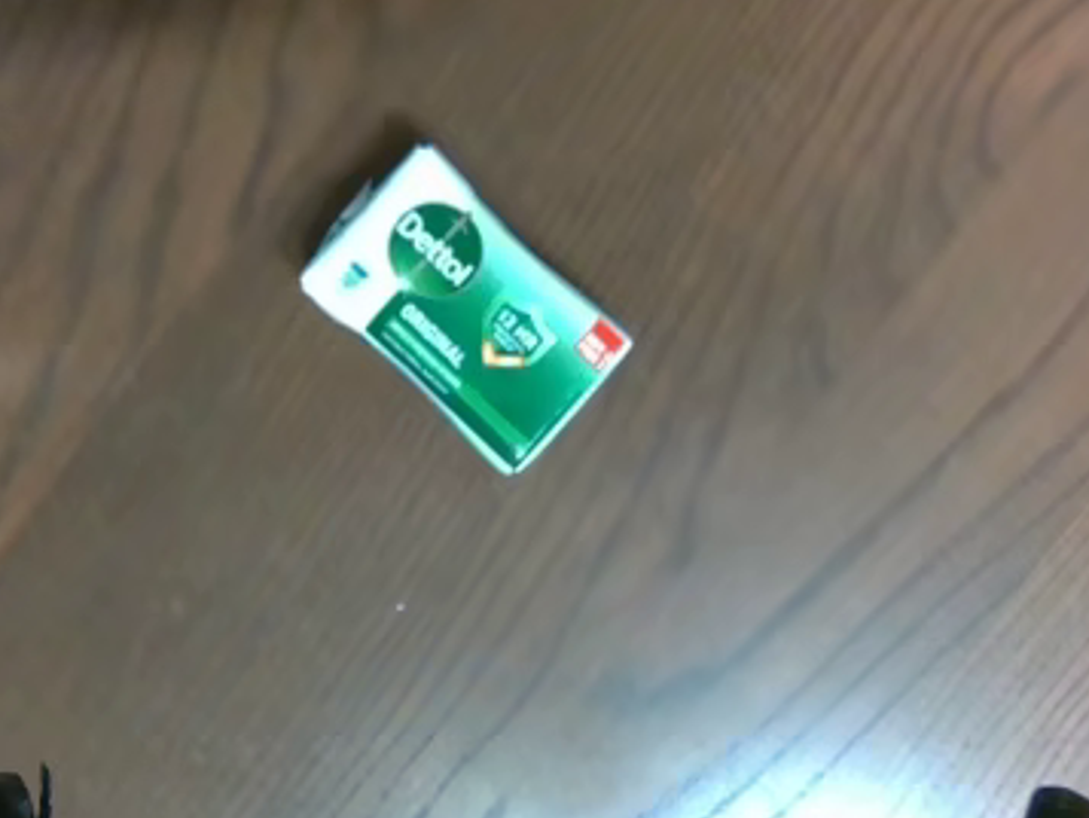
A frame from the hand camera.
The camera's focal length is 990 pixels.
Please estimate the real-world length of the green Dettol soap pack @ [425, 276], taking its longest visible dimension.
8.9 centimetres or so.
